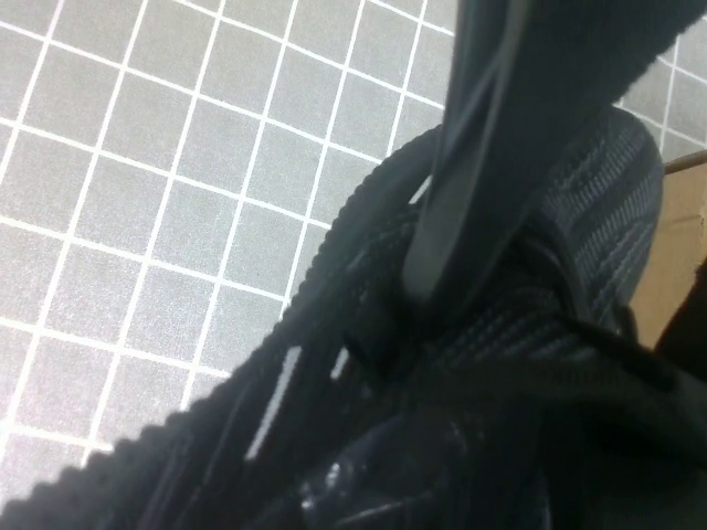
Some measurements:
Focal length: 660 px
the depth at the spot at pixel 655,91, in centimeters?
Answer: around 48.1 centimeters
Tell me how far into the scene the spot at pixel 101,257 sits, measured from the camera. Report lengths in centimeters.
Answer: around 34.5 centimeters
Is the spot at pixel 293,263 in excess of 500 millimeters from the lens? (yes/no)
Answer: no
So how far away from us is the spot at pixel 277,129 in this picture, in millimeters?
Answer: around 384 millimeters
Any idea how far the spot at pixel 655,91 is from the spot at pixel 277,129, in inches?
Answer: around 11.1 inches
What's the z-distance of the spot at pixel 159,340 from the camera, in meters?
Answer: around 0.350 meters
